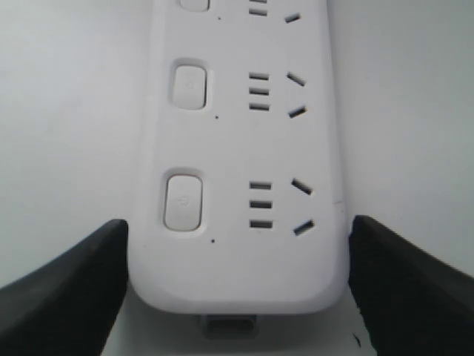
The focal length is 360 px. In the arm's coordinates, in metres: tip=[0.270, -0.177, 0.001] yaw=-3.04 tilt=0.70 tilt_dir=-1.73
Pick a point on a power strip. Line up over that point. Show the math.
Power strip: pixel (245, 147)
Where the gripper would land: (240, 258)
Gap right in the picture ≈ 0.001 m
Gap up in the picture ≈ 0.037 m
Picture right, in the arm's axes = (cos(yaw), sin(yaw)) = (cos(-3.04), sin(-3.04)) = (-0.995, -0.101)
Picture up, in the arm's axes = (-sin(yaw), cos(yaw)) = (0.101, -0.995)
Move = gap right × picture right + gap up × picture up = 0.001 × (-0.995, -0.101) + 0.037 × (0.101, -0.995) = (0.003, -0.037) m
New position = tip + move = (0.270, -0.177) + (0.003, -0.037) = (0.273, -0.214) m
Length of the move = √(0.003² + (-0.037)²) = 0.037 m
Already lined up (within 0.02 m)? 0.037 ≥ 0.02, so no
